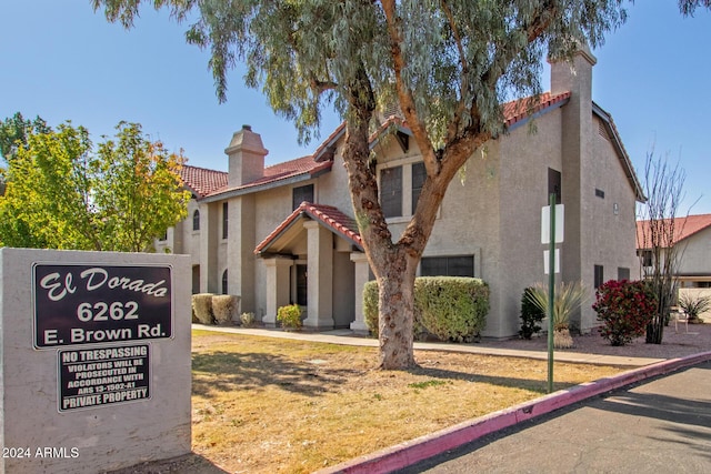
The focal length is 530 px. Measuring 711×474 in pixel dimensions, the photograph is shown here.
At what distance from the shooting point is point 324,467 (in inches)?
190

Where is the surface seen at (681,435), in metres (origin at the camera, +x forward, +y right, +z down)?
(5.96, 3.64, 2.22)

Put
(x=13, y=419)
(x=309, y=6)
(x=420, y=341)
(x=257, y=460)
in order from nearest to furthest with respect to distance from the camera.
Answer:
(x=13, y=419) < (x=257, y=460) < (x=309, y=6) < (x=420, y=341)

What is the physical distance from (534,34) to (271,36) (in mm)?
4847

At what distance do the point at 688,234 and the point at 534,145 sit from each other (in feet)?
88.6

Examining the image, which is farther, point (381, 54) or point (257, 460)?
point (381, 54)

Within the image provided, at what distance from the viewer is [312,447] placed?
5.41m

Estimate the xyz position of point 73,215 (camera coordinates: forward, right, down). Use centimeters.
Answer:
(1351, -713, -53)

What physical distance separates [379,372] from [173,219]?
842 cm

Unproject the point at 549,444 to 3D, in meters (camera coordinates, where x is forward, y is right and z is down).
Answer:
(5.69, 2.07, 2.21)

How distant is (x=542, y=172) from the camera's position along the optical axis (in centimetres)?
1653

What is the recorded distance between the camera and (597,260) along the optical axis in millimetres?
18531

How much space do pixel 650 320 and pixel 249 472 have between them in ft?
39.0

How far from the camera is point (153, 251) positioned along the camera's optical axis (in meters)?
17.8

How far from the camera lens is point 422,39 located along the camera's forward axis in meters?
8.62

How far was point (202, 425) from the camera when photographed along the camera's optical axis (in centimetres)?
631

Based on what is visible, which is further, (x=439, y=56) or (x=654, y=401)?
(x=439, y=56)

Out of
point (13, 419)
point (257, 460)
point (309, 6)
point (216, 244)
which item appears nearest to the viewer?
point (13, 419)

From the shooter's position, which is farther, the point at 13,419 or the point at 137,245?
the point at 137,245

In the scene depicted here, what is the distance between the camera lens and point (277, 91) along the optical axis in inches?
420

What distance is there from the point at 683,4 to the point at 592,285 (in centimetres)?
976

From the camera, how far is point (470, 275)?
591 inches

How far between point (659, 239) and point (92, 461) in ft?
47.9
